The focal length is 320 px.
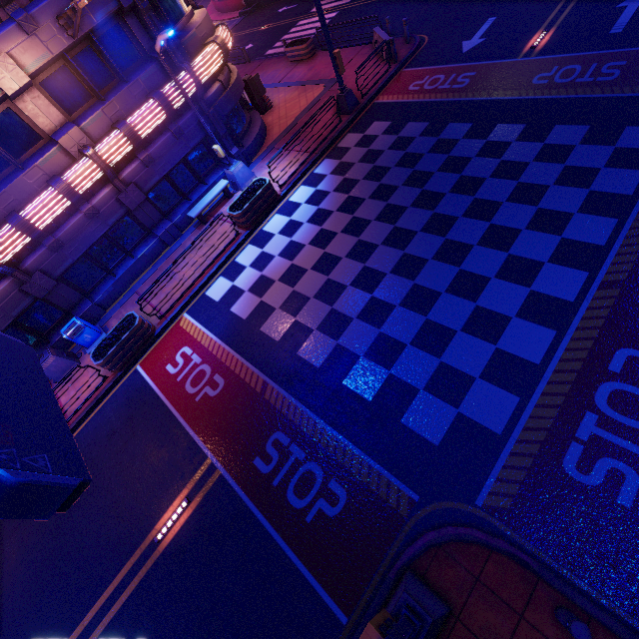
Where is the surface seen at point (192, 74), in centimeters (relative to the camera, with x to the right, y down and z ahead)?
(-513, -988, 1288)

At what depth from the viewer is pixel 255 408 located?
363 inches

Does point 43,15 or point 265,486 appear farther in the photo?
point 43,15

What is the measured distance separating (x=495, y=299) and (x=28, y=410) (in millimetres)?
9024

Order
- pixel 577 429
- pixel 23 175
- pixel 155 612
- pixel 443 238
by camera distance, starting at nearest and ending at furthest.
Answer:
pixel 577 429
pixel 155 612
pixel 443 238
pixel 23 175

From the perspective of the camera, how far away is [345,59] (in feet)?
63.2

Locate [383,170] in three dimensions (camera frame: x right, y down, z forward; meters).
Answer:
(2.56, -5.92, 12.68)

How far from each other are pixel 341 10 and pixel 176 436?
32178 millimetres

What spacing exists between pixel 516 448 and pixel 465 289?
4.10m

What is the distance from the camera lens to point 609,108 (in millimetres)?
10031

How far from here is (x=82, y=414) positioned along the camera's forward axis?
11.6 metres

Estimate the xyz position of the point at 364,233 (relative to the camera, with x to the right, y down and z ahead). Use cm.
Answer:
(160, -304, 1125)

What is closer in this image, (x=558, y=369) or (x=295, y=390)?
(x=558, y=369)

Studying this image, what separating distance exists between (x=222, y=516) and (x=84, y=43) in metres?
16.2

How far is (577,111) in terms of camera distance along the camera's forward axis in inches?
412

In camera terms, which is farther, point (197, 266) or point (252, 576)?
point (197, 266)

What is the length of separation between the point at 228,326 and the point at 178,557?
6619 mm

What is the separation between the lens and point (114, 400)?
11633 millimetres

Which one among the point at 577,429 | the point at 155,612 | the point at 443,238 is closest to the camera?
the point at 577,429

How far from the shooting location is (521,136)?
10828mm

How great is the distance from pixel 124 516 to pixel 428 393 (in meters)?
9.06

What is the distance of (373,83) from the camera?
1614 centimetres

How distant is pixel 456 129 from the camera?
12297mm
